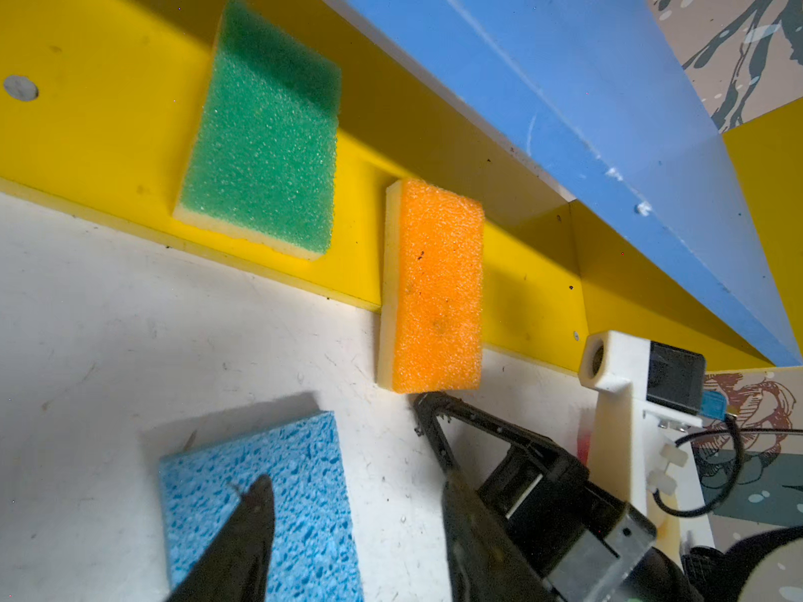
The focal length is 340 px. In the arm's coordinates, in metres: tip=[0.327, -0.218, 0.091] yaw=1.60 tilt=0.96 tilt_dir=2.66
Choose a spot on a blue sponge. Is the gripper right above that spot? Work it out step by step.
Blue sponge: at (313, 571)
Where the gripper would land: (265, 465)
Error right in the picture ~ 0.025 m
Error up in the picture ~ -0.042 m
Picture right, in the arm's axes = (cos(yaw), sin(yaw)) = (cos(1.60), sin(1.60)) = (-0.029, 1.000)
Picture up, in the arm's axes = (-sin(yaw), cos(yaw)) = (-1.000, -0.029)
Move = error right * picture right + error up * picture up = 0.025 * (-0.029, 1.000) + (-0.042) * (-1.000, -0.029) = (0.041, 0.026) m
Goal = tip + move = (0.327, -0.218) + (0.041, 0.026) = (0.368, -0.192) m
Length of the move = sqrt(0.041**2 + 0.026**2) = 0.049 m
Lined up (within 0.02 m)? 0.049 >= 0.02, so no
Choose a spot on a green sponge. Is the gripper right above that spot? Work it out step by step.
Green sponge: at (256, 189)
Where the gripper would land: (265, 465)
Error right in the picture ~ -0.021 m
Error up in the picture ~ 0.111 m
Picture right, in the arm's axes = (cos(yaw), sin(yaw)) = (cos(1.60), sin(1.60)) = (-0.029, 1.000)
Picture up, in the arm's axes = (-sin(yaw), cos(yaw)) = (-1.000, -0.029)
Move = error right * picture right + error up * picture up = -0.021 * (-0.029, 1.000) + 0.111 * (-1.000, -0.029) = (-0.110, -0.024) m
Goal = tip + move = (0.327, -0.218) + (-0.110, -0.024) = (0.217, -0.242) m
Length of the move = sqrt((-0.110)**2 + (-0.024)**2) = 0.113 m
Lined up (within 0.02 m)? 0.113 >= 0.02, so no
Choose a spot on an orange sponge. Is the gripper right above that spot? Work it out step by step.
Orange sponge: at (430, 343)
Where the gripper would land: (265, 465)
Error right in the picture ~ 0.089 m
Error up in the picture ~ 0.055 m
Picture right, in the arm's axes = (cos(yaw), sin(yaw)) = (cos(1.60), sin(1.60)) = (-0.029, 1.000)
Picture up, in the arm's axes = (-sin(yaw), cos(yaw)) = (-1.000, -0.029)
Move = error right * picture right + error up * picture up = 0.089 * (-0.029, 1.000) + 0.055 * (-1.000, -0.029) = (-0.058, 0.087) m
Goal = tip + move = (0.327, -0.218) + (-0.058, 0.087) = (0.269, -0.131) m
Length of the move = sqrt((-0.058)**2 + 0.087**2) = 0.105 m
Lined up (within 0.02 m)? 0.105 >= 0.02, so no
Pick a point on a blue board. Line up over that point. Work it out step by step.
Blue board: at (564, 73)
Where the gripper would land: (265, 465)
Error right in the picture ~ 0.023 m
Error up in the picture ~ 0.096 m
Picture right, in the arm's axes = (cos(yaw), sin(yaw)) = (cos(1.60), sin(1.60)) = (-0.029, 1.000)
Picture up, in the arm's axes = (-sin(yaw), cos(yaw)) = (-1.000, -0.029)
Move = error right * picture right + error up * picture up = 0.023 * (-0.029, 1.000) + 0.096 * (-1.000, -0.029) = (-0.097, 0.020) m
Goal = tip + move = (0.327, -0.218) + (-0.097, 0.020) = (0.230, -0.198) m
Length of the move = sqrt((-0.097)**2 + 0.020**2) = 0.099 m
Lined up before the move (within 0.02 m)? 0.099 >= 0.02, so no
